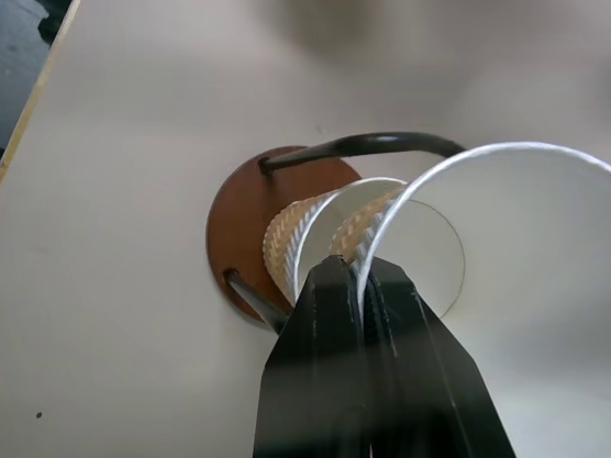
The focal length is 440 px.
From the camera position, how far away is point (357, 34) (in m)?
0.263

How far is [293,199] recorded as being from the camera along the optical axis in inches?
9.68

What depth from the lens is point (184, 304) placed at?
0.782 feet

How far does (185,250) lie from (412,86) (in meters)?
0.174

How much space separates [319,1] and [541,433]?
0.245 meters

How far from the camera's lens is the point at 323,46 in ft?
0.842

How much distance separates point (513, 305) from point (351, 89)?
17.8cm

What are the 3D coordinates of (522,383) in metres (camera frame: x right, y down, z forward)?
(0.055, 0.040, 0.110)

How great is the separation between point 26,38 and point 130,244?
86.0cm

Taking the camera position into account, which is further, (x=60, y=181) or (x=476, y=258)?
(x=60, y=181)

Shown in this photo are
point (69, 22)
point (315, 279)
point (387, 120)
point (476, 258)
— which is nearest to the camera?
point (315, 279)

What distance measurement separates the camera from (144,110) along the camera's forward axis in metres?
0.226

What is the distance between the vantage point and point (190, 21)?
0.232m

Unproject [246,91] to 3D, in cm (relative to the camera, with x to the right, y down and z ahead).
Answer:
(-3.3, -7.7, 24.3)

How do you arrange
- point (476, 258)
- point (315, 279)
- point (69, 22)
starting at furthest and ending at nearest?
point (69, 22) > point (476, 258) > point (315, 279)

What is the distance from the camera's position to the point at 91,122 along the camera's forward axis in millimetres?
219

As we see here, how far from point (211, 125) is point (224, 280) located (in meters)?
0.085

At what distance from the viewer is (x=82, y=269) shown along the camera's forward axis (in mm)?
220

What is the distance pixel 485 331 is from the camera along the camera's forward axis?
0.134 meters

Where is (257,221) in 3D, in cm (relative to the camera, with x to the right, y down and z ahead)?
(-2.6, -0.4, 24.1)

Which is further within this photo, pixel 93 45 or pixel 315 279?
pixel 93 45

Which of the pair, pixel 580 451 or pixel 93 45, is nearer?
pixel 580 451

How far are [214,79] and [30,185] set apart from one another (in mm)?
107
